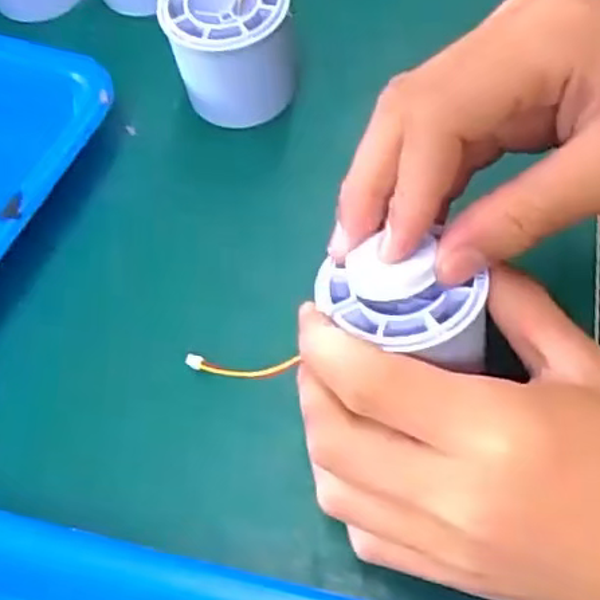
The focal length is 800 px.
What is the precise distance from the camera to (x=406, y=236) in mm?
238

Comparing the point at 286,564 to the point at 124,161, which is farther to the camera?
the point at 124,161

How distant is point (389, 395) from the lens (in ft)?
0.734

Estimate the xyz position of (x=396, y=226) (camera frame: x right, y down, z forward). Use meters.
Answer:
(0.029, -0.022, 0.239)

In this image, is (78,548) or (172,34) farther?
(172,34)

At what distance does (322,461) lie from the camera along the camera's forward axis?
243 mm

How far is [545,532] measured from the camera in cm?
21.3

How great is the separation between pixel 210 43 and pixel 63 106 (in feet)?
0.254

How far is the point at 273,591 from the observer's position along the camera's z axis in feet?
0.806

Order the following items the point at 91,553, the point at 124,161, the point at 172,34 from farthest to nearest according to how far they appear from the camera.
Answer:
the point at 124,161, the point at 172,34, the point at 91,553

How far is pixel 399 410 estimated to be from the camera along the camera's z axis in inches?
8.76

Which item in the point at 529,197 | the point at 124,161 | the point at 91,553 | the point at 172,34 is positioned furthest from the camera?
the point at 124,161

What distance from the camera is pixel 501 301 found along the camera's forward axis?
0.252 meters

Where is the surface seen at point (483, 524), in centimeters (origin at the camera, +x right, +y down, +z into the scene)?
(5.0, 6.1, 21.6)

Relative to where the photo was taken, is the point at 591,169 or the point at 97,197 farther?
the point at 97,197

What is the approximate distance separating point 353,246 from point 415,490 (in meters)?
0.079

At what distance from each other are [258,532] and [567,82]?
178mm

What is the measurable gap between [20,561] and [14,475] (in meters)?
0.049

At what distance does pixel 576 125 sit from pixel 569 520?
0.365 ft

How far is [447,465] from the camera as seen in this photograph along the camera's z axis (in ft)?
0.716

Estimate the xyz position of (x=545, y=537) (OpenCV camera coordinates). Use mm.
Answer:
(66, 64, 215)

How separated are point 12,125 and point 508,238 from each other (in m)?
0.236

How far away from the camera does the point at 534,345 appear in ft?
0.798
